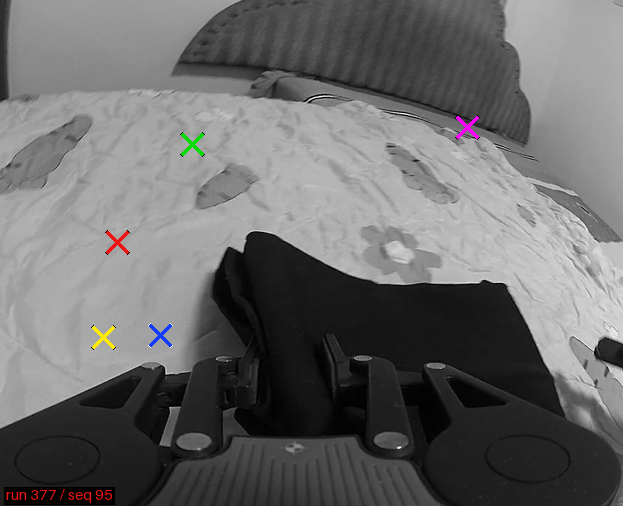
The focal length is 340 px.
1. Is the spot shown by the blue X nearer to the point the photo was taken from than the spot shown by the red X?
yes
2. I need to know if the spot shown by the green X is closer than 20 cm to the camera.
no
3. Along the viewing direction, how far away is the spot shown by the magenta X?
approximately 152.3 cm
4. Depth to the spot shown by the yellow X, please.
approximately 17.9 cm
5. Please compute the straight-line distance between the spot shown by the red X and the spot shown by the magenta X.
approximately 173.2 cm
